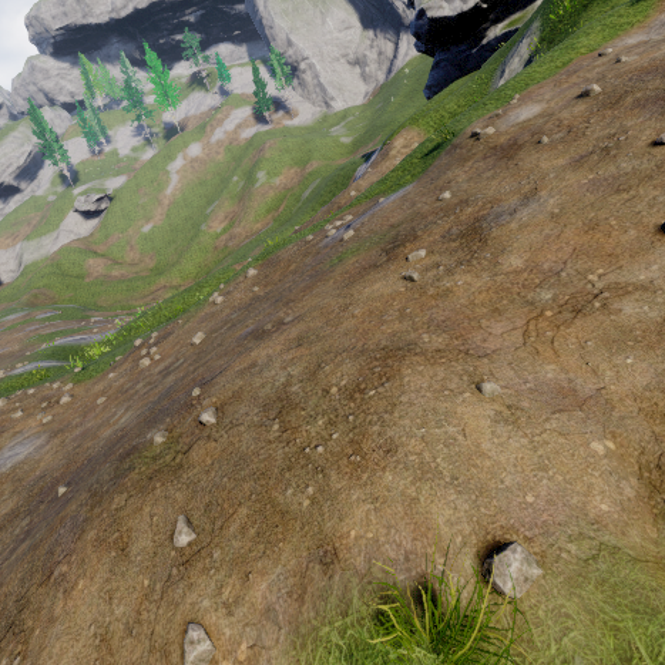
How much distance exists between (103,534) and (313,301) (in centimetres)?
405

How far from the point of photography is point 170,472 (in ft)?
14.7

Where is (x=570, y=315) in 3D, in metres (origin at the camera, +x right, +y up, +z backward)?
(2.30, 0.20, -4.67)

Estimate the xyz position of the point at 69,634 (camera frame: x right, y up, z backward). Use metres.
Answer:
(-2.16, -2.43, -3.80)

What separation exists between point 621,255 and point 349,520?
4013mm

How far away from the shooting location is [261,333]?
22.7 feet

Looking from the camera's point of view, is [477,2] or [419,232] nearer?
[419,232]

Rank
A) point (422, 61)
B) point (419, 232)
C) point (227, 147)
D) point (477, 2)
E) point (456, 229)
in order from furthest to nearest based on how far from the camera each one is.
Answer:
point (227, 147)
point (422, 61)
point (477, 2)
point (419, 232)
point (456, 229)

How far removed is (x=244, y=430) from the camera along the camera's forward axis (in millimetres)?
4403

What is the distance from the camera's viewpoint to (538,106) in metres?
9.49

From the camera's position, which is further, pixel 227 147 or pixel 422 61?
pixel 227 147

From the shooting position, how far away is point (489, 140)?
953cm

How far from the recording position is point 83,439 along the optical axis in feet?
27.5

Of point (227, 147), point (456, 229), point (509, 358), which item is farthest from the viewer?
point (227, 147)

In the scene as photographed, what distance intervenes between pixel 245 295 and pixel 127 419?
164 inches

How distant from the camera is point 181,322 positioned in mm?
11916

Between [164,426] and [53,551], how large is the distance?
157 centimetres

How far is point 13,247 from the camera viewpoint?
2861 inches

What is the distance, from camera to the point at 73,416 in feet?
33.6

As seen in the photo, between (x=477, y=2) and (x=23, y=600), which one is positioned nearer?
(x=23, y=600)

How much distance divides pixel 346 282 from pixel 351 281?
7cm

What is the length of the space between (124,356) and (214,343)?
5614 mm

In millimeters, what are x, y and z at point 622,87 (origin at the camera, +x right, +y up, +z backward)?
(5066, 4335, -8050)
